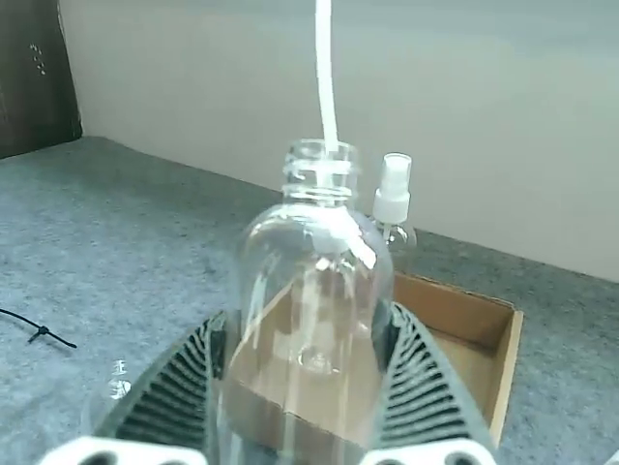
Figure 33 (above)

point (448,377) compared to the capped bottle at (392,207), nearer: point (448,377)
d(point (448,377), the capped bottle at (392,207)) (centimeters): 17.8
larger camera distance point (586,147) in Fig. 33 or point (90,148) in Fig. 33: point (90,148) in Fig. 33
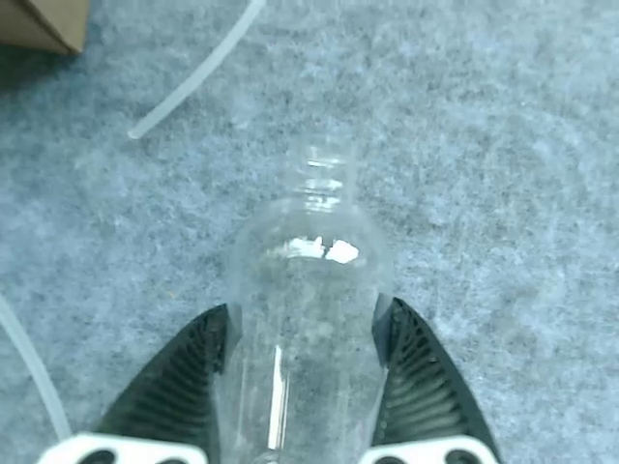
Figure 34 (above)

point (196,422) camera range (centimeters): 8.9
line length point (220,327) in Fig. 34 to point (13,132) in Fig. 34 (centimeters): 9.4
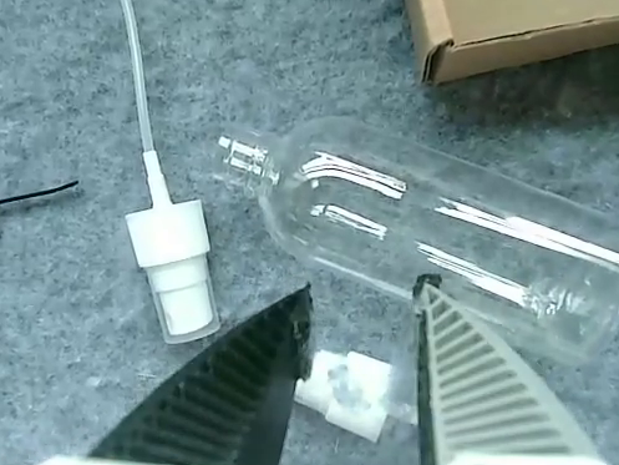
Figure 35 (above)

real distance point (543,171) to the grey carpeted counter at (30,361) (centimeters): 17.8
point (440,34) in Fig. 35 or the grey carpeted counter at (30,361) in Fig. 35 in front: point (440,34) in Fig. 35
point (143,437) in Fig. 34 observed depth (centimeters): 8.0
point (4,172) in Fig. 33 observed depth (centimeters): 57.7
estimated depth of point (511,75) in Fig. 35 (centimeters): 16.4
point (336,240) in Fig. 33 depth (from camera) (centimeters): 12.5
